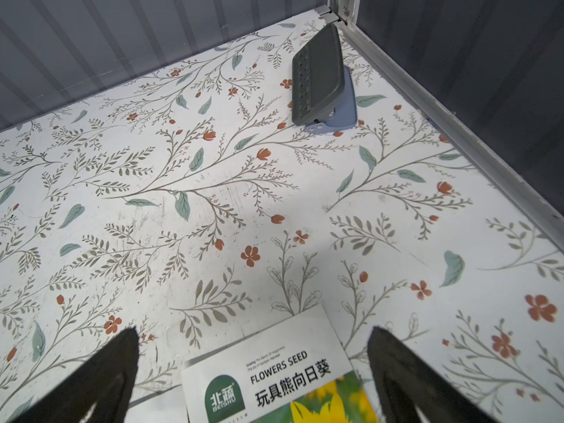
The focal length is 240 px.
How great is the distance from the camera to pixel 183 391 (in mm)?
162

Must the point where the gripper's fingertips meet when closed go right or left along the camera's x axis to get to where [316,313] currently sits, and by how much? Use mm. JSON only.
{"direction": "right", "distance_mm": 34}

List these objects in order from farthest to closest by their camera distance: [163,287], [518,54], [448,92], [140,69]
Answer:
1. [140,69]
2. [448,92]
3. [518,54]
4. [163,287]

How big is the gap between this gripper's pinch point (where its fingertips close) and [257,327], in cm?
8.9

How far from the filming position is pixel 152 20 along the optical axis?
1.135 ft

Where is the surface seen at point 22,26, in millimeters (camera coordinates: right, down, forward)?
(-362, -241, 288)

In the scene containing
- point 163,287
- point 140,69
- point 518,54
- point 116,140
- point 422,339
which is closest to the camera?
point 422,339

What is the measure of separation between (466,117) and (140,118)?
404 millimetres

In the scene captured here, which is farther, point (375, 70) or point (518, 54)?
point (375, 70)

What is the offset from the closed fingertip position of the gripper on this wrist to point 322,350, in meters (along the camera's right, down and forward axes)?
(0.037, 0.041, 0.074)

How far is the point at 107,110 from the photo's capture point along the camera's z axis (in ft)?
1.027

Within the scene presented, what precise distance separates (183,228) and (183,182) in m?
0.053

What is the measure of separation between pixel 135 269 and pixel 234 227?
9.6 cm

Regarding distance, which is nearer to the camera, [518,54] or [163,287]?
[163,287]

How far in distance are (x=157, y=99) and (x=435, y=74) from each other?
1.209 feet

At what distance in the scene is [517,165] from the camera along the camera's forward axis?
0.884 feet

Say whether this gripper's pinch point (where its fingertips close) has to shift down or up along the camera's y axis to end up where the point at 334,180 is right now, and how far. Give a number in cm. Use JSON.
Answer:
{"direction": "up", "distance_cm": 7.7}

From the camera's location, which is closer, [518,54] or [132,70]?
[518,54]

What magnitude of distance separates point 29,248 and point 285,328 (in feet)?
0.894

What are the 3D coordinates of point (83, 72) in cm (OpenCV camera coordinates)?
(-32.5, -21.2, 35.0)

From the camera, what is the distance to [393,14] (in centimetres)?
34.8

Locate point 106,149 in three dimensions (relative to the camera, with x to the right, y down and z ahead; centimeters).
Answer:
(-22.3, -7.3, 27.7)

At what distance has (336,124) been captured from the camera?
0.860 ft

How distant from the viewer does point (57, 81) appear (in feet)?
1.126

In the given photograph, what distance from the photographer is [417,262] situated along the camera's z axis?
7.61 inches

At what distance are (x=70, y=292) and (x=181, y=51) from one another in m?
0.359

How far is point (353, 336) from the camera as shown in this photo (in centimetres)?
17.3
